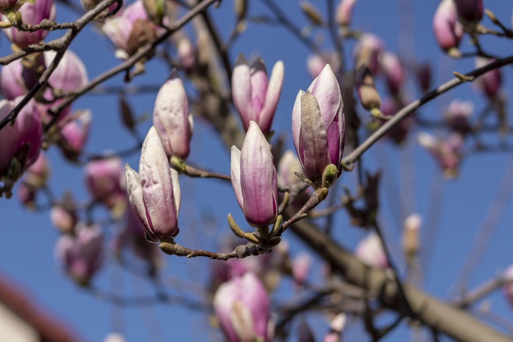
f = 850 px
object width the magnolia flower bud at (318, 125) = 30 mm
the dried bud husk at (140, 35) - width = 17 mm
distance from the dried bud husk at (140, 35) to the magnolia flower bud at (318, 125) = 216 mm
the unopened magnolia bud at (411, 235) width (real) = 16 mm
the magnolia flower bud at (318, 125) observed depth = 486 mm
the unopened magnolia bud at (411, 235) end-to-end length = 49 mm
